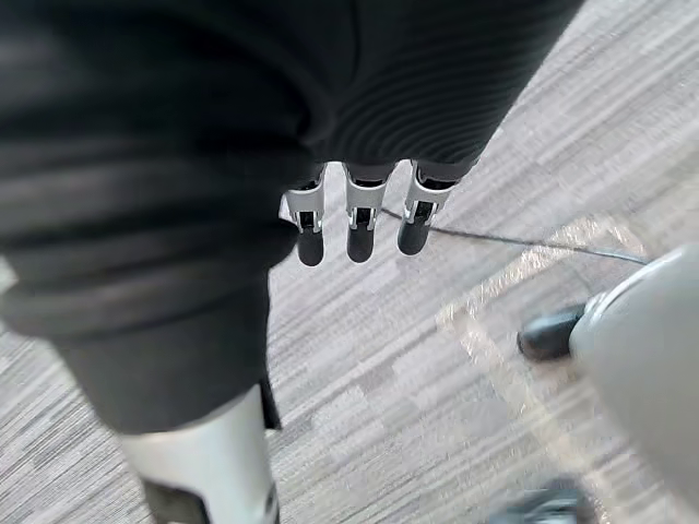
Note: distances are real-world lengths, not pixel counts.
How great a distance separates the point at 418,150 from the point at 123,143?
0.06 metres

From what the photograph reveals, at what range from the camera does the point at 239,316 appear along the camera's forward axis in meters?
0.06

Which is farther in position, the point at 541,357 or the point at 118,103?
the point at 541,357

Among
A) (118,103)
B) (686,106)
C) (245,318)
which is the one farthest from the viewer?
(686,106)

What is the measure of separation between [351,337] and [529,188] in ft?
1.26

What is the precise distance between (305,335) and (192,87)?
0.60 metres

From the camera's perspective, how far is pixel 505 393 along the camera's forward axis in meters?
0.51

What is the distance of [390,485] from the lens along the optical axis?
0.54 metres

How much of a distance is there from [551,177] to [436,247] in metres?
0.20

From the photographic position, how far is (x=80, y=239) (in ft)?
0.15

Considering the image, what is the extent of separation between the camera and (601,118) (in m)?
0.51

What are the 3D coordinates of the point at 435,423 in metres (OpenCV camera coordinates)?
(0.152, 0.236, 0.533)

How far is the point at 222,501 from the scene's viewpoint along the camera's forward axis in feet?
0.22

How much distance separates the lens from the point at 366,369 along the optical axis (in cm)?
58.0

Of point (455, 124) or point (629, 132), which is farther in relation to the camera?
point (629, 132)

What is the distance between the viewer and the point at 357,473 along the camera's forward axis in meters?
0.56

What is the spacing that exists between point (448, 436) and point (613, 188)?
0.45m

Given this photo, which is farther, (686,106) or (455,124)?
(686,106)

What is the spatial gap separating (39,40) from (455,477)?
24.44 inches

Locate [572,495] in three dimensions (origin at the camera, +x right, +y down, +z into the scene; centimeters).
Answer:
(32.4, 30.6, 46.1)

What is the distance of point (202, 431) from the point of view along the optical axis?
62mm

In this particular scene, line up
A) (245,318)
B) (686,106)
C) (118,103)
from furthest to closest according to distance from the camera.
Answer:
1. (686,106)
2. (245,318)
3. (118,103)

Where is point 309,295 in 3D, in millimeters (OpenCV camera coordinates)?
(-59, 38, 634)
